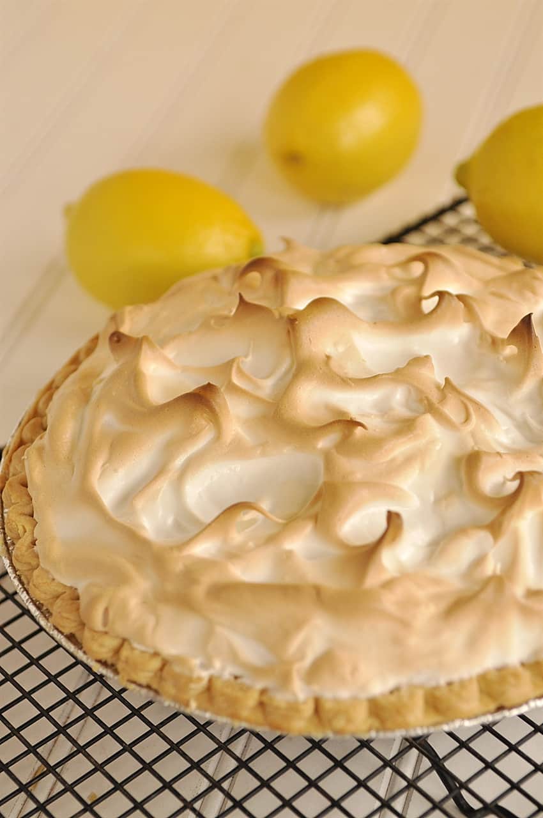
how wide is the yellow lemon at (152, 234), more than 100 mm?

Nope

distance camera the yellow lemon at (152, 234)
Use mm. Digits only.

646

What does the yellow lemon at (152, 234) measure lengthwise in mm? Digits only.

79

